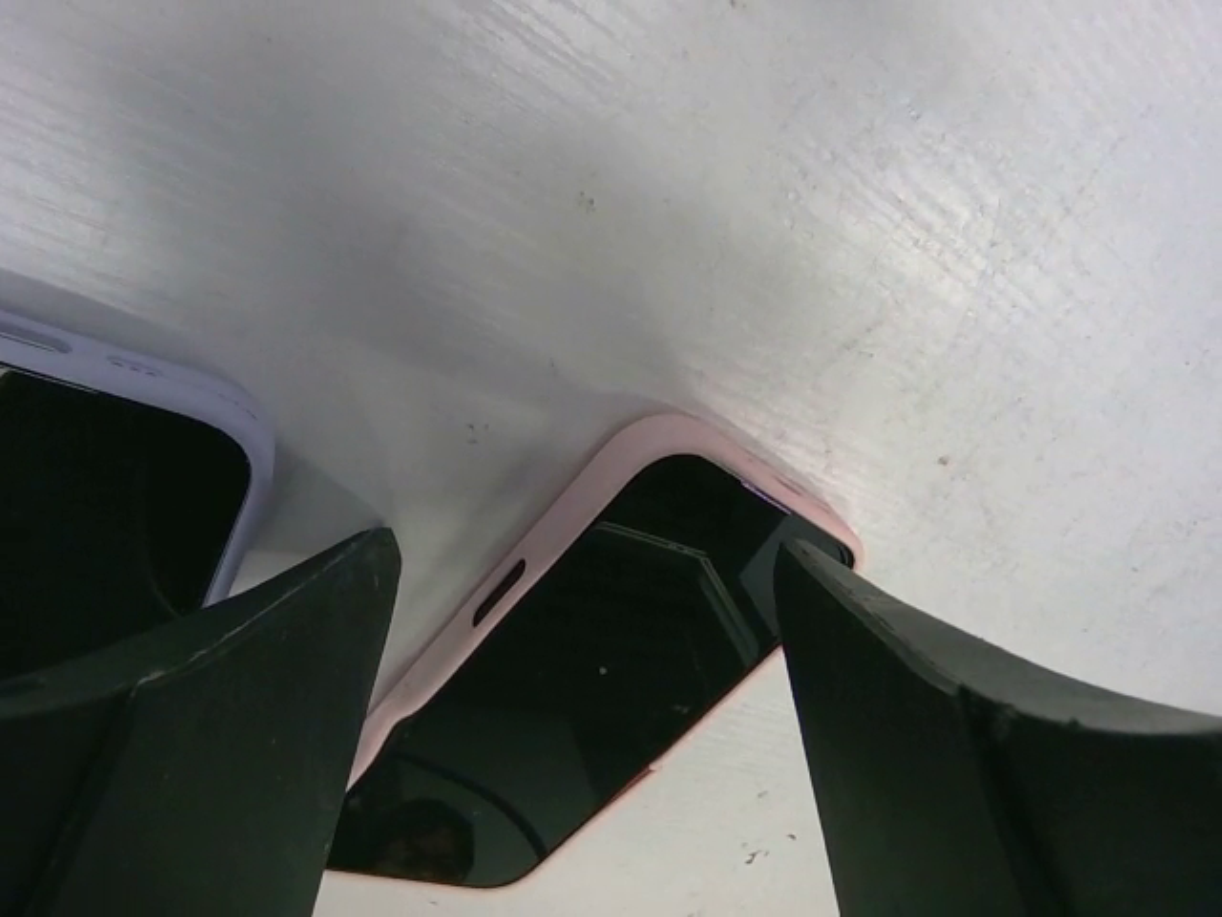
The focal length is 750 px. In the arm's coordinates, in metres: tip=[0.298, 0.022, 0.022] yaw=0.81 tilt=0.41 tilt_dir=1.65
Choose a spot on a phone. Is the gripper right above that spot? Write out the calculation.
Phone: pixel (625, 616)
Where the gripper would land: (578, 545)
Error right in the image ≈ 0.011 m
Error up in the image ≈ -0.023 m
Image right, in the arm's axes = (cos(yaw), sin(yaw)) = (cos(0.81), sin(0.81)) = (0.689, 0.724)
Image up, in the arm's axes = (-sin(yaw), cos(yaw)) = (-0.724, 0.689)
Move = error right × image right + error up × image up = 0.011 × (0.689, 0.724) + (-0.023) × (-0.724, 0.689) = (0.024, -0.008) m
Goal = tip + move = (0.298, 0.022) + (0.024, -0.008) = (0.322, 0.014) m
Length of the move = √(0.024² + (-0.008)²) = 0.025 m
Lined up (within 0.02 m)? 0.025 ≥ 0.02, so no
